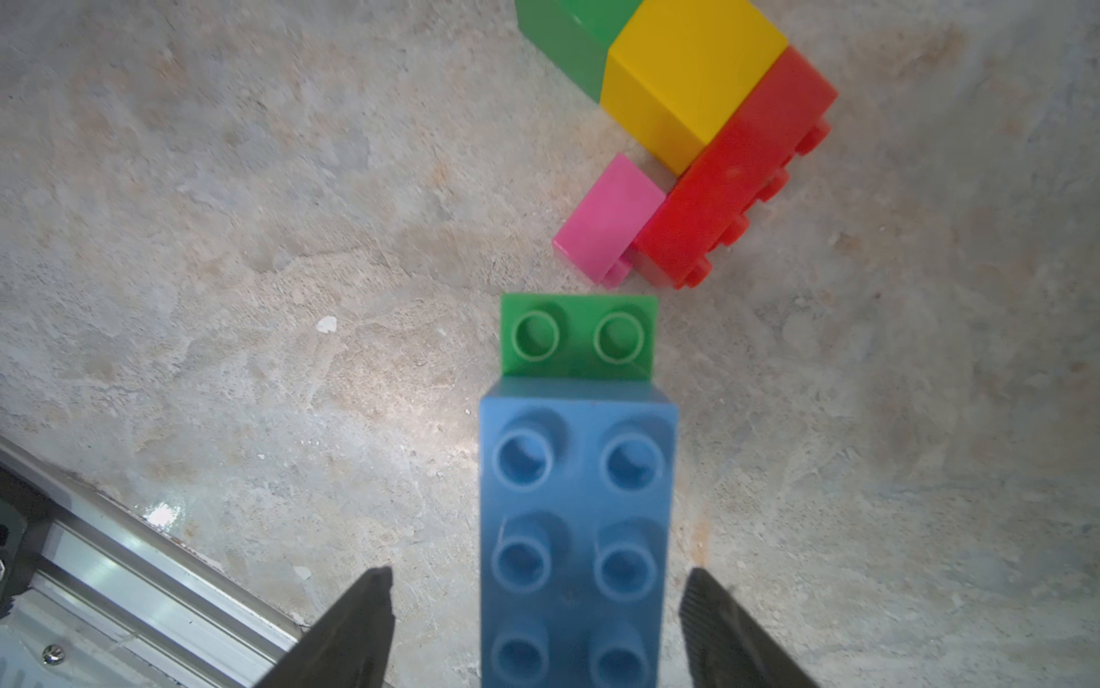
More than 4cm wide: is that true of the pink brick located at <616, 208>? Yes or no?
No.

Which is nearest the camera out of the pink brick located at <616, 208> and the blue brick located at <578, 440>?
The blue brick is nearer the lens.

